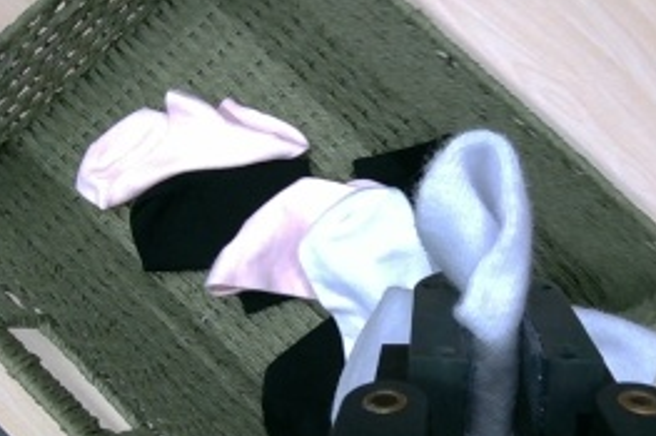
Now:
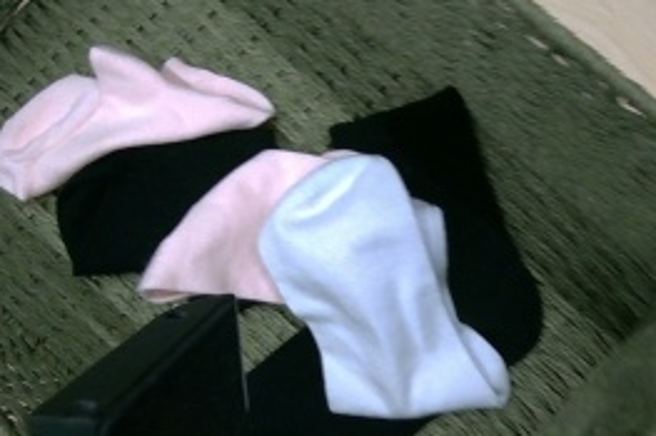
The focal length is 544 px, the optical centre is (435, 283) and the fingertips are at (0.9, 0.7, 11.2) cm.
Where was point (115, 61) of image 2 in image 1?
[184, 101]
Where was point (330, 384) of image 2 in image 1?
[347, 363]
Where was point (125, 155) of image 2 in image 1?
[190, 177]
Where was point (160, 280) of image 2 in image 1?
[222, 278]
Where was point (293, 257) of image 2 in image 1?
[327, 264]
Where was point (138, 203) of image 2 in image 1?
[198, 215]
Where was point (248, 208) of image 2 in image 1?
[289, 223]
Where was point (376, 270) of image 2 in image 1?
[390, 276]
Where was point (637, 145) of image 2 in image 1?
[584, 196]
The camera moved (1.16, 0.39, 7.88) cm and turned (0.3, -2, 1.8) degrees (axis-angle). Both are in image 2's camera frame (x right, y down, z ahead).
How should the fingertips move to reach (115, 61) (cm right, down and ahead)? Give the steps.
Match in image 1: (184, 101)
Lens distortion: small
With the camera's turn undone = (184, 101) rotated by (-0.3, 2, -1.8) degrees = (202, 114)
Disparity in x = 202 − 115 = 87 px
Pixels from centre = 202 − 435 = -233 px
Depth = (focal length × move right − pixels from centre × move ahead) ÷ disparity = (544 × 1.16 − (-233) × 7.88) ÷ 87 = (631.04 − (-1836.04)) ÷ 87 = 2467.08 ÷ 87 = 28.4 cm
Right of the camera ≈ -16.9 cm
Down from the camera ≈ -11.8 cm
Offset = (right, down, depth) − fingertips = (-16.9, -11.8, 28.4) − (0.9, 0.7, 11.2) = (-17.8, -12.5, 17.2) cm
Is that point where the fingertips would close? no
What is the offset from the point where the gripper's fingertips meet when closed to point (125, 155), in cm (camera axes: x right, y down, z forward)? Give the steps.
Match in image 1: (190, 177)
Lens distortion: small
With the camera's turn undone = (190, 177) rotated by (-0.3, 2, -1.8) degrees = (210, 189)
Disparity in x = 210 − 125 = 85 px
Pixels from centre = 210 − 435 = -225 px
Depth = (focal length × move right − pixels from centre × move ahead) ÷ disparity = (544 × 1.16 − (-225) × 7.88) ÷ 85 = (631.04 − (-1773)) ÷ 85 = 2404.04 ÷ 85 = 28.3 cm
Right of the camera = (x − centre x) × depth ÷ focal length = (125 − 435) × 28.3 ÷ 544 = -16.1 cm
Down from the camera = (y − centre y) × depth ÷ focal length = (155 − 283) × 28.3 ÷ 544 = -6.7 cm
Offset = (right, down, depth) − fingertips = (-16.1, -6.7, 28.3) − (0.9, 0.7, 11.2) = (-17.0, -7.4, 17.1) cm
Is that point where the fingertips would close? no
